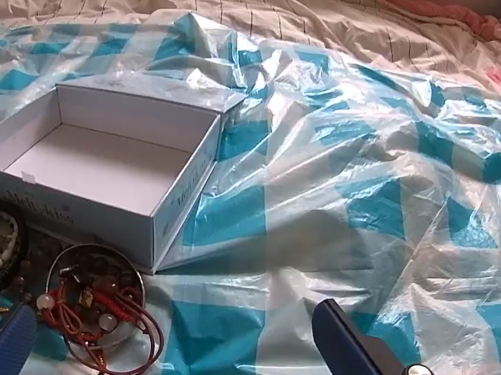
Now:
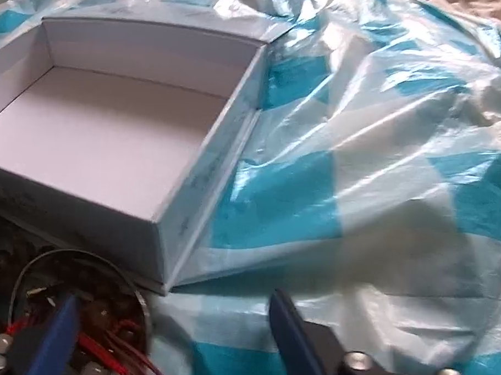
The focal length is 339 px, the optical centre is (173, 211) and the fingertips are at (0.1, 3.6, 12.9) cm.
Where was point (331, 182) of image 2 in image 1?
[263, 204]
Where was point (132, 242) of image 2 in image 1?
[133, 236]
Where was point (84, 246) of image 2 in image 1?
[99, 242]
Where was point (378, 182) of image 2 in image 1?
[296, 201]
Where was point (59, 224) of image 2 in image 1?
[79, 229]
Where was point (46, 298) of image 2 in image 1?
[73, 276]
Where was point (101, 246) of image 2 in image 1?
[110, 242]
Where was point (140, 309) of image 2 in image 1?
[138, 280]
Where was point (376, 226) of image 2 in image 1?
[291, 227]
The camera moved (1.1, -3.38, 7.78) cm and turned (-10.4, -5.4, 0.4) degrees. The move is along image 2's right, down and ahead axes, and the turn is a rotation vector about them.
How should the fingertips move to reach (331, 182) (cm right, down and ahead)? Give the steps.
Match in image 1: (263, 204)
Lens distortion: significant, but it mostly cancels in the depth
With the camera's turn undone = (263, 204) rotated by (10.4, 5.4, -0.4) degrees = (300, 139)
Parallax in y = 139 - 182 = -43 px
Pixels from centre = 139 - 211 = -72 px
Depth = (focal length * move down - pixels from centre * move ahead) / parallax = (339 * (-3.38) - (-72) * 7.78) / (-43) = (-1145.82 - (-560.16)) / (-43) = -585.66 / (-43) = 13.6 cm
Right of the camera ~ 6.9 cm
Down from the camera ~ -1.3 cm
From the fingertips = (right, down, depth) - fingertips = (6.9, -1.3, 13.6) - (0.1, 3.6, 12.9) = (6.8, -4.9, 0.7) cm
Is that point where the fingertips would close? no
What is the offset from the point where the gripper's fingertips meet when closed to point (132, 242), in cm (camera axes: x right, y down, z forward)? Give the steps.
Match in image 1: (133, 236)
Lens distortion: small
With the camera's turn undone = (133, 236) rotated by (10.4, 5.4, -0.4) degrees = (165, 174)
Parallax in y = 174 - 242 = -68 px
Pixels from centre = 174 - 211 = -37 px
Depth = (focal length * move down - pixels from centre * move ahead) / parallax = (339 * (-3.38) - (-37) * 7.78) / (-68) = (-1145.82 - (-287.86)) / (-68) = -857.96 / (-68) = 12.6 cm
Right of the camera = (x - centre x) * depth / focal length = (132 - 173) * 12.6 / 339 = -1.5 cm
Down from the camera = (y - centre y) * depth / focal length = (242 - 211) * 12.6 / 339 = 1.2 cm
From the fingertips = (right, down, depth) - fingertips = (-1.5, 1.2, 12.6) - (0.1, 3.6, 12.9) = (-1.6, -2.4, -0.3) cm
Is that point where the fingertips would close? no
